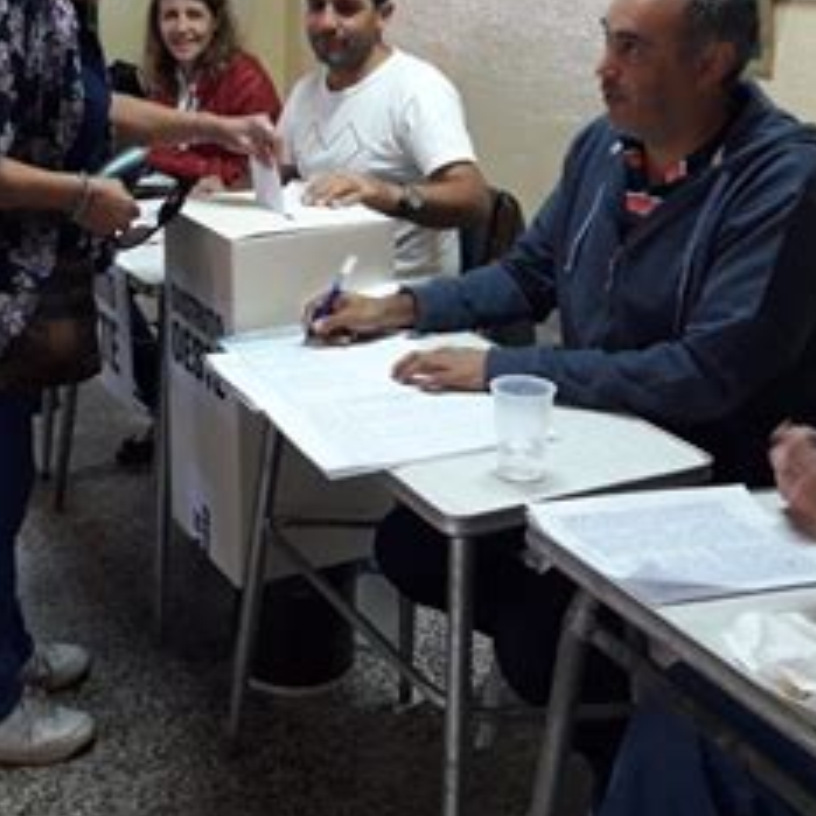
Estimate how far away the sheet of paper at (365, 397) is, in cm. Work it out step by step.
Opposite edges: (231, 392), (491, 401)
True span ≈ 34.0 cm
Span in pixels = √((491 - 231)² + (401 - 392)²) = 260 px
Focal length ≈ 1290 px
Distance = focal length × true span / span in pixels = 1290 × 34.0 / 260 = 168.7 cm
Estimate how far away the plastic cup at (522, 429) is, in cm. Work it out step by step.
Opposite edges: (522, 374), (522, 483)
True span ≈ 12.5 cm
Span in pixels = 483 - 374 = 109 px
Distance = focal length × true span / span in pixels = 1290 × 12.5 / 109 = 147.9 cm
